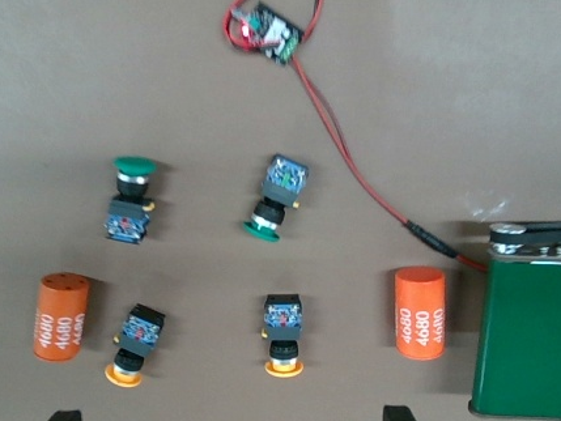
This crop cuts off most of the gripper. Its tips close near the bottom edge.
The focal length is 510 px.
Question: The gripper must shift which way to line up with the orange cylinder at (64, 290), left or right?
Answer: left

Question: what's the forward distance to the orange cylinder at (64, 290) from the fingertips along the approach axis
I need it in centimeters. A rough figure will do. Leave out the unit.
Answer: 32

